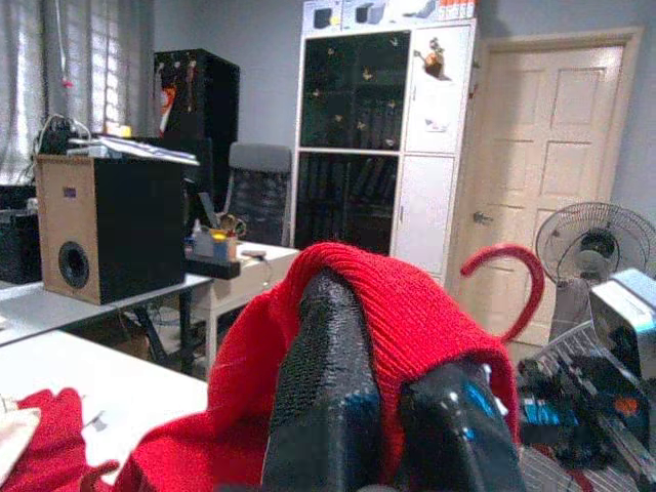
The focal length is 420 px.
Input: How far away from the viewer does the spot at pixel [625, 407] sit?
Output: about 22.0 cm
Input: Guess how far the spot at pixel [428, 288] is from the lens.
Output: about 7.2 cm
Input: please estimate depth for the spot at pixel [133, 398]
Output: about 61.7 cm
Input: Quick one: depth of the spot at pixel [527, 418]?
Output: about 23.2 cm
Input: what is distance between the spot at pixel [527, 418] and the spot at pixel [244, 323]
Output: about 19.3 cm
